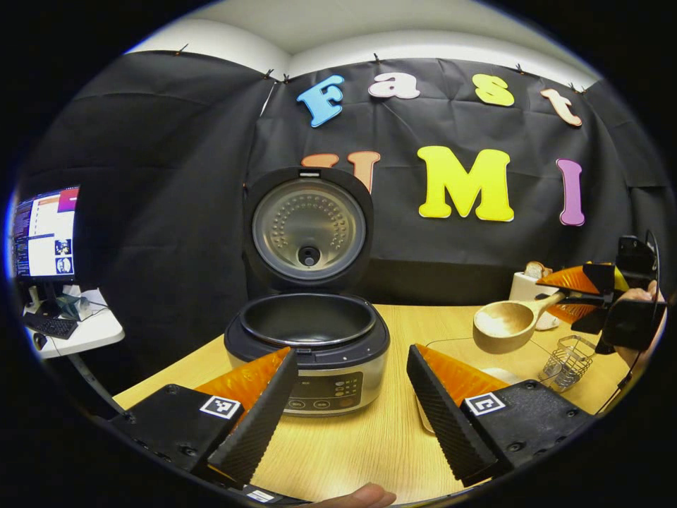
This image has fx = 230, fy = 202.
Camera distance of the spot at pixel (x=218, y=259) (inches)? 31.6 in
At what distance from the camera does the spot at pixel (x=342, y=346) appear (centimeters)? 21.8 cm
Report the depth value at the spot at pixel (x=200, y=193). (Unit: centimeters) 72.4 cm
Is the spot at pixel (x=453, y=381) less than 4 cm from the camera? nope
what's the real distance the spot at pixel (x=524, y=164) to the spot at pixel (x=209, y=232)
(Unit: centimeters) 118.2 cm
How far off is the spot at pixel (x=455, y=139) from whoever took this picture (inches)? 23.4 in
